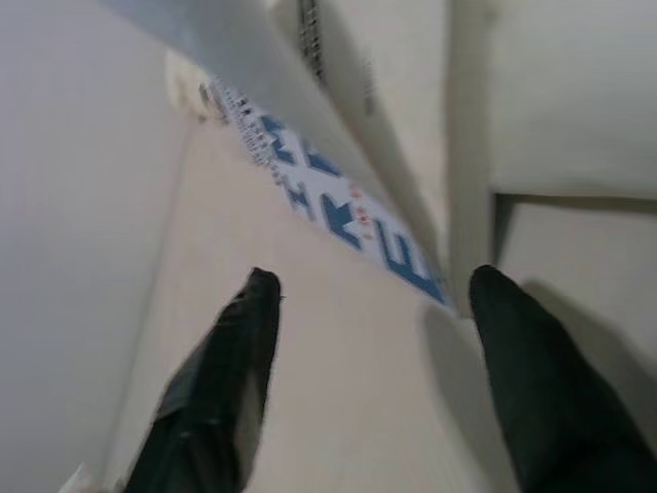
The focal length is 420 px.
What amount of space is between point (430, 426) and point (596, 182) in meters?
0.094

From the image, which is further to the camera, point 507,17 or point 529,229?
point 529,229

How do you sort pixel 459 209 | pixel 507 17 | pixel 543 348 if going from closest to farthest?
pixel 543 348 → pixel 507 17 → pixel 459 209

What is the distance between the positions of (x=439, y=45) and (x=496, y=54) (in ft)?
0.050

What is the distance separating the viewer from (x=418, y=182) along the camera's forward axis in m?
0.130

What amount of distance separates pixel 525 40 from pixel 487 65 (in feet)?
0.039

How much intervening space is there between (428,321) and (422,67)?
0.086 meters

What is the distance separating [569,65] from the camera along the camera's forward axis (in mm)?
82

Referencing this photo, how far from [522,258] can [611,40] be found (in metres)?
0.067

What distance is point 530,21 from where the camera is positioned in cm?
8.9

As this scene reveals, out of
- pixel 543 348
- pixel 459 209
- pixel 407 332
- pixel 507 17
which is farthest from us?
pixel 407 332

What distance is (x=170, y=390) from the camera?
0.231ft

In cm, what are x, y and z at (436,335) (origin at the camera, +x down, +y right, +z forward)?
(3.2, 3.8, 15.0)

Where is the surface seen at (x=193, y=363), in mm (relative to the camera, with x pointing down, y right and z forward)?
(20, -23, 73)

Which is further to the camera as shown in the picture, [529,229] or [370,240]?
[370,240]

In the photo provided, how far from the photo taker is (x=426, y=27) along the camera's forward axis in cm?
11.0

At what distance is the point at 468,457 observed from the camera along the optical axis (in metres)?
0.128

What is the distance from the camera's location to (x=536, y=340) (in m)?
0.076

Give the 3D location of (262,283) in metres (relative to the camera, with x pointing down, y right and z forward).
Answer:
(0.008, -0.015, 0.097)

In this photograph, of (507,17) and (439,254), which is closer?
(507,17)

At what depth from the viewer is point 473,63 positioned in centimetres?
10.6

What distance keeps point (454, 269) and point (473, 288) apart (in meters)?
0.030

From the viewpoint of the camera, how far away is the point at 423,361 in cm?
15.2
